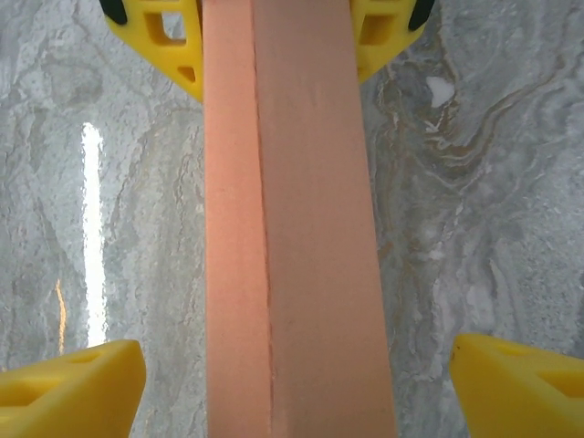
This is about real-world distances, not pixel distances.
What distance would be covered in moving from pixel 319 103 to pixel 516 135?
187 mm

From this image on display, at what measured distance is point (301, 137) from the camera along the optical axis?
0.297 feet

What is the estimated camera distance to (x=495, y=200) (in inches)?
8.38

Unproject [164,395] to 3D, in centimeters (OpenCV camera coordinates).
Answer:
(-6.3, 8.7, 17.4)

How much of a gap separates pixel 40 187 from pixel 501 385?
219mm

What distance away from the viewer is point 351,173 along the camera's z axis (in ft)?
0.30

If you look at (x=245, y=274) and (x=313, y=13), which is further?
(x=313, y=13)

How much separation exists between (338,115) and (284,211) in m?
0.03

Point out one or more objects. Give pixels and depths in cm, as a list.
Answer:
- paper box (292, 229): 8.3 cm

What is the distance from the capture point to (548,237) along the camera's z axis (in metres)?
0.21

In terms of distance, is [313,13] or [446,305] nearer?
[313,13]

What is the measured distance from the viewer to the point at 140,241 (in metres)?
0.19

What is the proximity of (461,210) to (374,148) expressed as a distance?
63mm

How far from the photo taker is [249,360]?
0.07 m

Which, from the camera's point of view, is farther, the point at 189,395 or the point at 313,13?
the point at 189,395

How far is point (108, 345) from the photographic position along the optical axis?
8.6 centimetres

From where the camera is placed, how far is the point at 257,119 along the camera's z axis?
0.291ft

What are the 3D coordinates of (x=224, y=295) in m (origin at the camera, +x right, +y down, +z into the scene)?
(-0.015, 0.016, 0.077)
